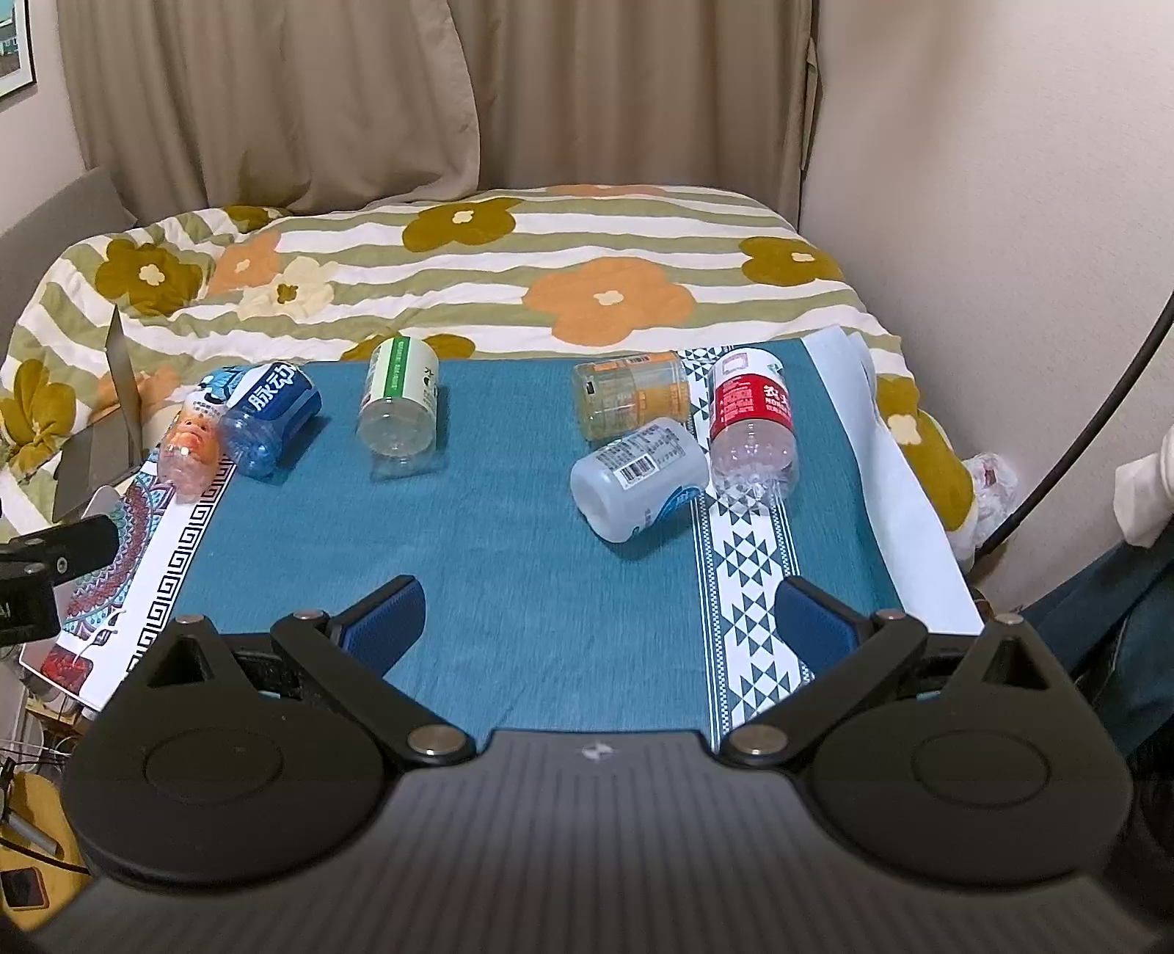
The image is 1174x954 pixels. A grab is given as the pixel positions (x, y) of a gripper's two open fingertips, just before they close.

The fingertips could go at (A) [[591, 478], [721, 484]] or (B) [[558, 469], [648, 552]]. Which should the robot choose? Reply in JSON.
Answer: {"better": "B", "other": "finger_hits_object"}

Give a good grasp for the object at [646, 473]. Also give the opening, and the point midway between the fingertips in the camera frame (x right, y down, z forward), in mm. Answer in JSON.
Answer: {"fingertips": [[567, 464], [667, 539]], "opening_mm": 88, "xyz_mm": [14, 28, 351]}

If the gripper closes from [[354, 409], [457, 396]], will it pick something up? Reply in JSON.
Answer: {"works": true}

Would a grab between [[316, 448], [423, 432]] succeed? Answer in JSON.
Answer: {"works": false, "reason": "slips"}

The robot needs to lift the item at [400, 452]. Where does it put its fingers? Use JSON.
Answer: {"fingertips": [[356, 412], [453, 380]]}

